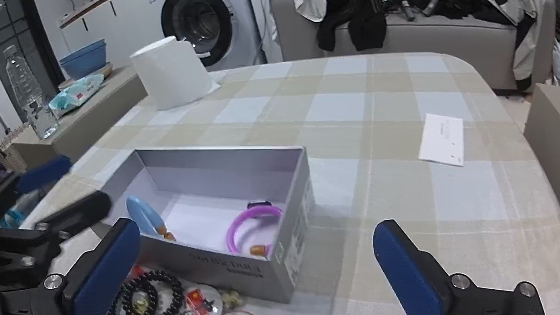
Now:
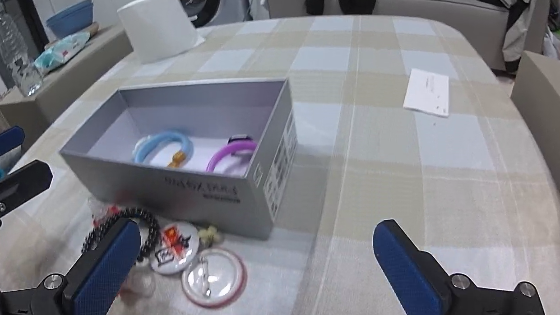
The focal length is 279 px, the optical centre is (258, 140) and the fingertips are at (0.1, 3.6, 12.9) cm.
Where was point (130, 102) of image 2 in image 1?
[147, 161]
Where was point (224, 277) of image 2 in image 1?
out of view
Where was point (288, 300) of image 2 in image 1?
out of view
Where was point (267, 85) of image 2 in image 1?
[285, 153]
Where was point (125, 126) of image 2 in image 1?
[144, 182]
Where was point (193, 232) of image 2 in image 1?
[216, 296]
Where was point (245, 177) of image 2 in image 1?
[268, 257]
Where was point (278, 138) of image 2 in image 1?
[297, 210]
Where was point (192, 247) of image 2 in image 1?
[215, 311]
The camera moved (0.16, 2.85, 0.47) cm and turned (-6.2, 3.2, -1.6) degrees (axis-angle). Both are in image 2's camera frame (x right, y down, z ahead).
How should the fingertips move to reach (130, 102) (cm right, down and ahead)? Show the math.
Same point in image 1: (147, 161)
Lens distortion: too large to triangulate
Depth by eye: about 26.6 cm
Right of the camera: about -13.3 cm
Down from the camera: about -4.0 cm
From the fingertips = (right, down, depth) - fingertips = (-13.3, -4.0, 26.6) - (0.1, 3.6, 12.9) = (-13.4, -7.6, 13.7) cm
Between the fingers? no
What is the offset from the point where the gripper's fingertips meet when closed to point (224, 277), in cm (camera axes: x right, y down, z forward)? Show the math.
Same point in image 1: out of view, so can't triangulate
Depth by eye: about 15.8 cm
Right of the camera: about -2.1 cm
Down from the camera: about 8.5 cm
From the fingertips = (right, down, depth) - fingertips = (-2.1, 8.5, 15.8) - (0.1, 3.6, 12.9) = (-2.2, 4.9, 2.9) cm
Between the fingers? no
